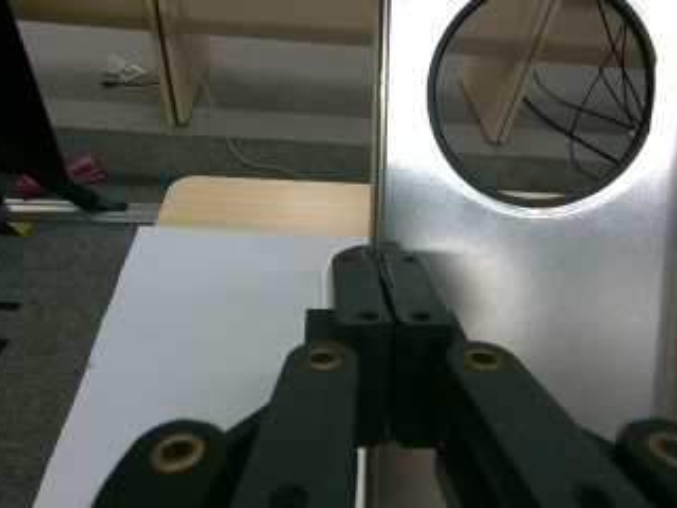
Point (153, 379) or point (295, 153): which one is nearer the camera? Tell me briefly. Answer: Point (153, 379), by the look of it.
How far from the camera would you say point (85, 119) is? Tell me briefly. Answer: Approximately 1.7m.
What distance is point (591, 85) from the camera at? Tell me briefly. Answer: 2.1m, roughly.
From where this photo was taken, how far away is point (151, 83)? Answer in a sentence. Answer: The camera is 1.9m from point (151, 83).
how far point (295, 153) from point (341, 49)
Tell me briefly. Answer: Roughly 1.0m in a straight line.
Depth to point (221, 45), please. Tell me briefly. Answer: Maybe 2.2m.
